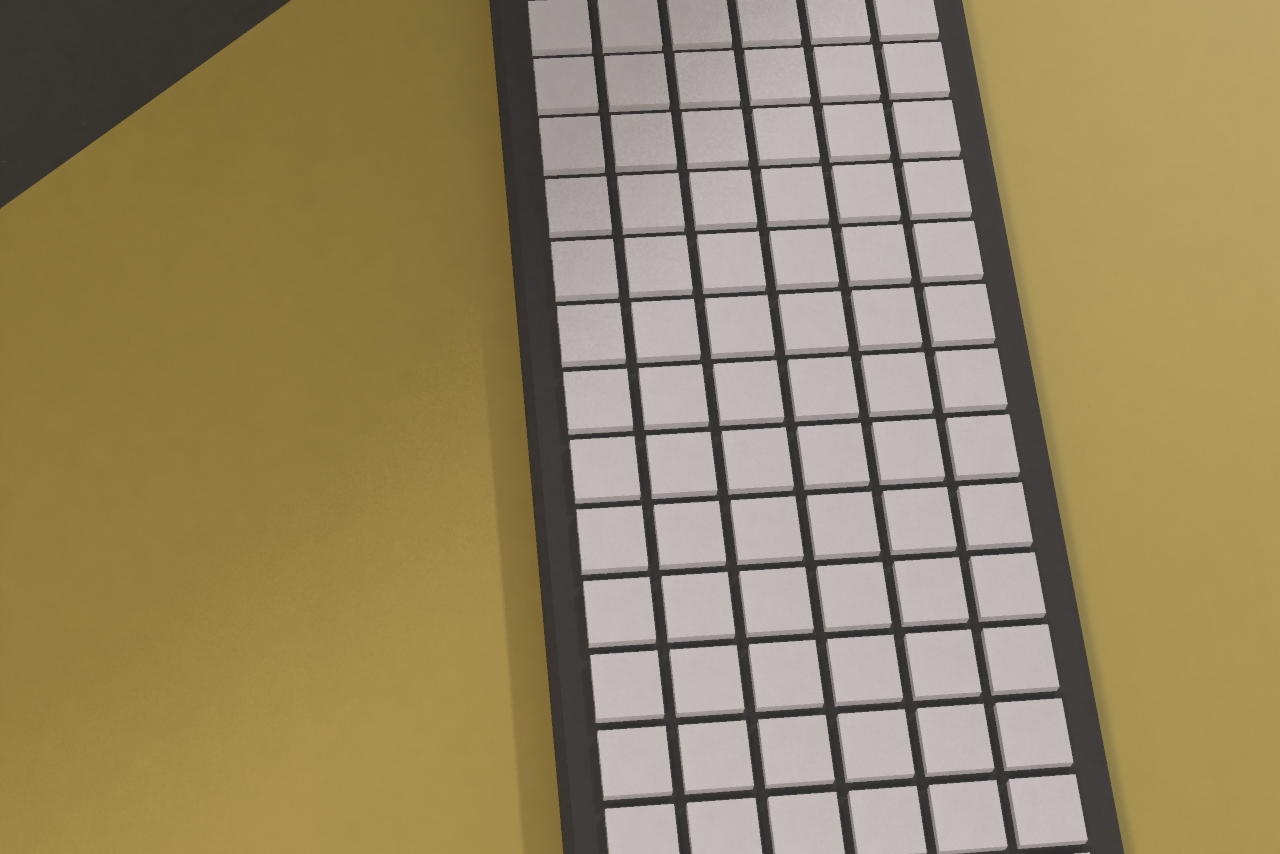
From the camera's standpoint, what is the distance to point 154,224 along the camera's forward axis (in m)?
0.656

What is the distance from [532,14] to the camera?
26.51 inches

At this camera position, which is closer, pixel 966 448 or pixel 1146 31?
pixel 966 448

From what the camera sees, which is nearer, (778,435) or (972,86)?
(778,435)

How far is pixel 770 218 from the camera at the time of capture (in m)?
0.649

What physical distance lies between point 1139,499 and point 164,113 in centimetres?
27.8

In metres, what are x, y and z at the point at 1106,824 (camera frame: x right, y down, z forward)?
(0.109, 0.093, 0.584)

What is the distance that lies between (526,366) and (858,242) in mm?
93

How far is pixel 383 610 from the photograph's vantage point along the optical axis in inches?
24.04

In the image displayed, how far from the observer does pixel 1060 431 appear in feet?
2.118

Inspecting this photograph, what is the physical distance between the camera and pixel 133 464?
2.047ft

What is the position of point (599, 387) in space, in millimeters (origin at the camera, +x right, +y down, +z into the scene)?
(-10, -10, 623)

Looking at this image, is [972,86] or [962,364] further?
[972,86]

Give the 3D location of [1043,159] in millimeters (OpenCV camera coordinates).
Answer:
(111, -73, 684)

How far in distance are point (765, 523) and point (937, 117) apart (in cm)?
13.0

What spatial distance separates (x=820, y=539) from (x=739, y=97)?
0.130 m

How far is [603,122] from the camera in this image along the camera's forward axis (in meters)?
0.663

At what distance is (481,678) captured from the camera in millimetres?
604

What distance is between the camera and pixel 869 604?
0.602 metres

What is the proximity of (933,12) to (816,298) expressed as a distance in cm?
9.8

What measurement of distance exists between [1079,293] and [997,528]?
85 millimetres
